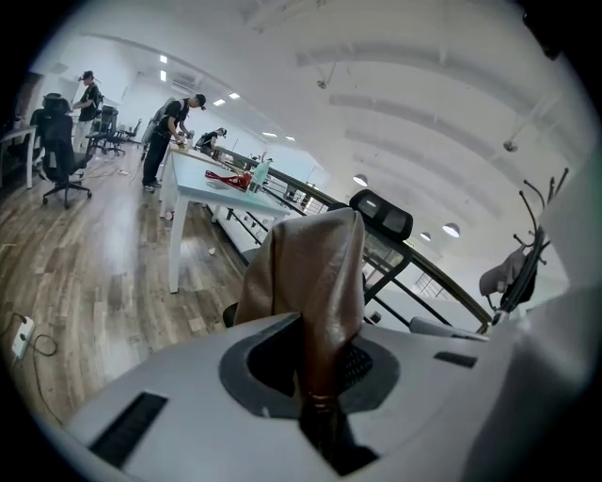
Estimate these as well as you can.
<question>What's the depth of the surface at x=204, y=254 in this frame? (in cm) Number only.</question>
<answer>121.2</answer>
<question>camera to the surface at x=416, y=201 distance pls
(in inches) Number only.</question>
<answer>153.7</answer>
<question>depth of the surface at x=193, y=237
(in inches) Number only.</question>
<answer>51.3</answer>
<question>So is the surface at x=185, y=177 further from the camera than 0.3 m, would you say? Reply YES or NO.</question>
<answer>YES</answer>
